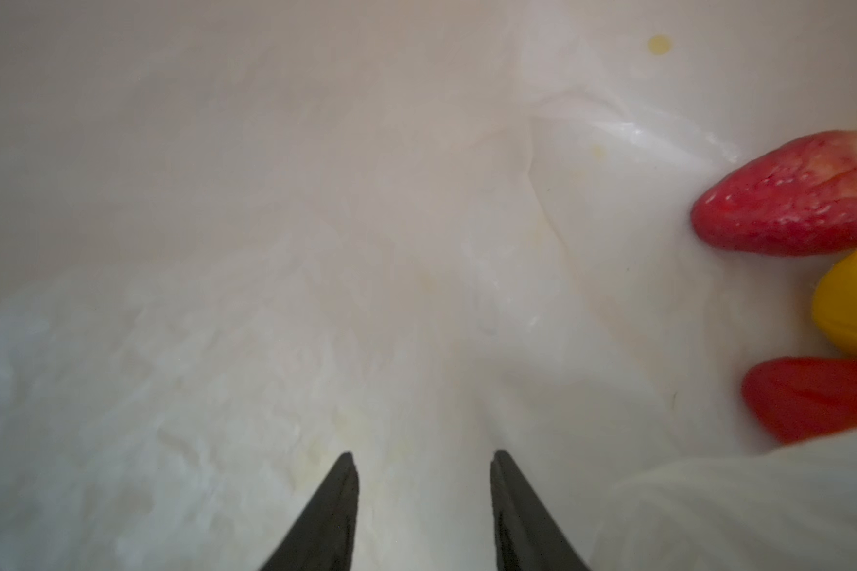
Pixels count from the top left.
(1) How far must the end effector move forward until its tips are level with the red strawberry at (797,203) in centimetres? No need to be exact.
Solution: ~8 centimeters
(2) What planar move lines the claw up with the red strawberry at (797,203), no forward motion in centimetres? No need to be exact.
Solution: 16 centimeters to the right; 5 centimeters up
